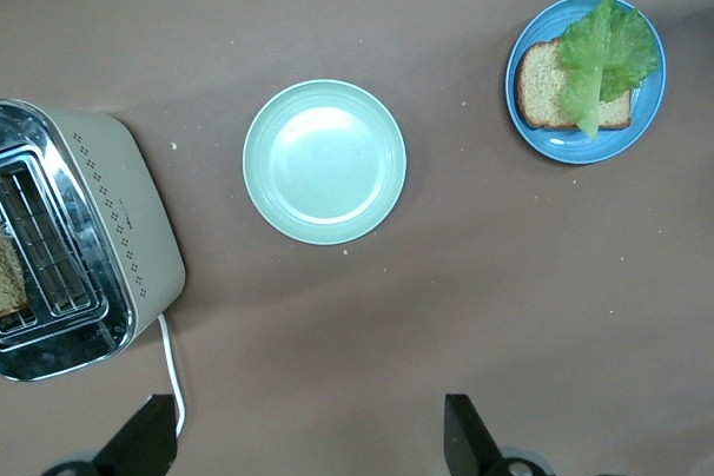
If the image were rotated 180 degrees, which side would the toaster be on, right or left? right
If you push the toaster sideways from its left side, as seen from the camera, does it move toward the gripper or away from the gripper? toward the gripper
